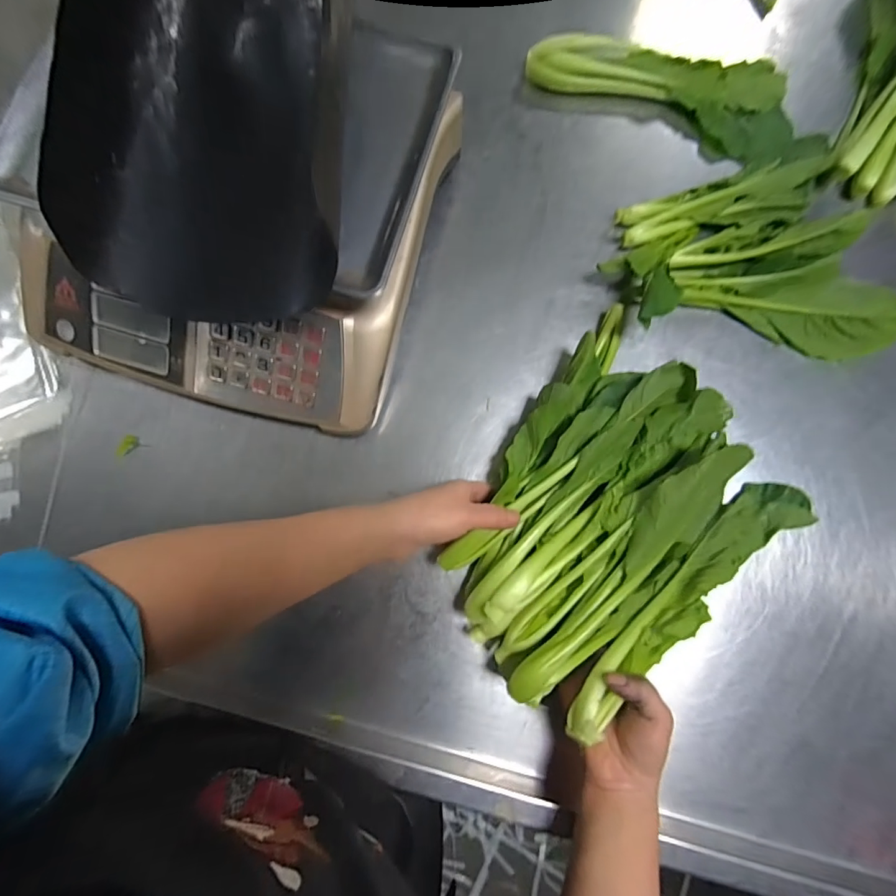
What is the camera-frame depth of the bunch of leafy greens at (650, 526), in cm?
39.0
